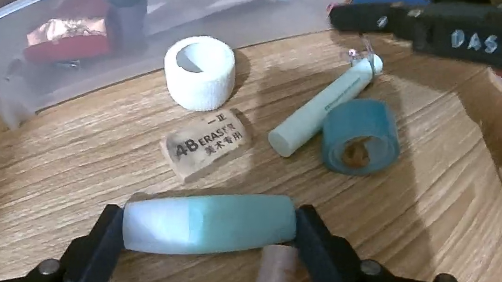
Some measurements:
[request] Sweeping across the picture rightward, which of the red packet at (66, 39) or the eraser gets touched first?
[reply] The red packet.
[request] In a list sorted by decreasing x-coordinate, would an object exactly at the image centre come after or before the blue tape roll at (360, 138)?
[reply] After.
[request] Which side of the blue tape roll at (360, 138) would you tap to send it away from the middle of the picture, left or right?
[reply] Left.
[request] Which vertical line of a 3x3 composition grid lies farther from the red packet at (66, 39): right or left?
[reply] Right.
